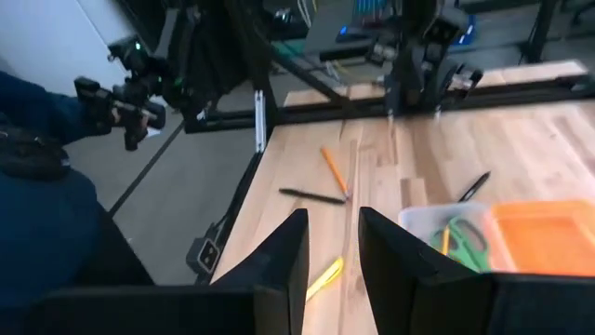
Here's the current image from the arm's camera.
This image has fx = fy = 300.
Input: Vertical misalignment, gripper frame, to the yellow marker at (x=331, y=274): how much and which way? Give it in inches. Round it.
Output: 10 in down.
Input: With 7 in more along my pointing direction, would I still be short of the yellow marker at (x=331, y=274)? Yes or no?
Output: Yes.
